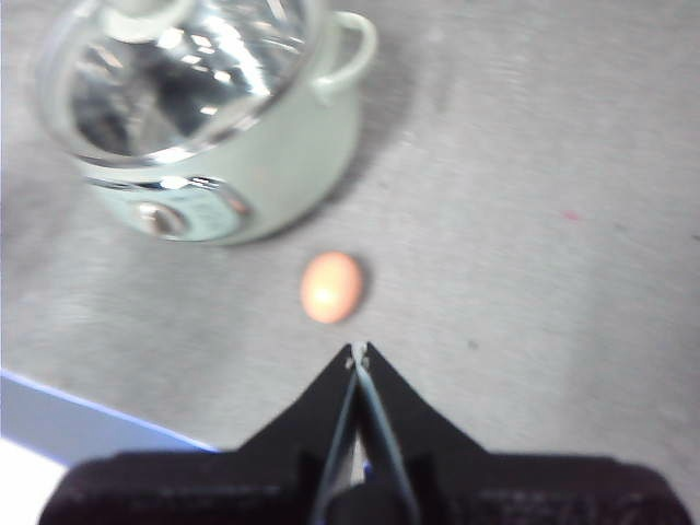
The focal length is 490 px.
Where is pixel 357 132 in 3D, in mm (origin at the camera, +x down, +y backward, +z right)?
(-115, -442, -1)

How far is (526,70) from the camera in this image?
0.474m

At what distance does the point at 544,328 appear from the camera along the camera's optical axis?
366 mm

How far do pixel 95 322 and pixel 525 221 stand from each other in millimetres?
389

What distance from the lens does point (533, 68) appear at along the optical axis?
0.474 meters

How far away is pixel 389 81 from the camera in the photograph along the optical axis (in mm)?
506

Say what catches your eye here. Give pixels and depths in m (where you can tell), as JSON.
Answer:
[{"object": "lid", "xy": [187, 66]}, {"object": "pot", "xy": [235, 164], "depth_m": 0.345}]

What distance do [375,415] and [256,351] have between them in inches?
12.91

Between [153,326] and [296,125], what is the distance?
22.2 centimetres

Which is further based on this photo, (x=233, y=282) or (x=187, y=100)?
(x=187, y=100)

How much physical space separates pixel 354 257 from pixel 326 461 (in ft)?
1.148

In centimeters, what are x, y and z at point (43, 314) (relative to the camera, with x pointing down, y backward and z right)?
(5.1, -46.7, -29.7)

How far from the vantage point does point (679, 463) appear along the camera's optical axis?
313 mm

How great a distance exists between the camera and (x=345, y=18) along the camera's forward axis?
0.373 metres

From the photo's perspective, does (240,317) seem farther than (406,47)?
No

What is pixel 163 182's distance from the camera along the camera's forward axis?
1.121 ft

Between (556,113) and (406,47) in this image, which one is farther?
(406,47)

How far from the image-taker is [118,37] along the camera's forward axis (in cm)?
34.9
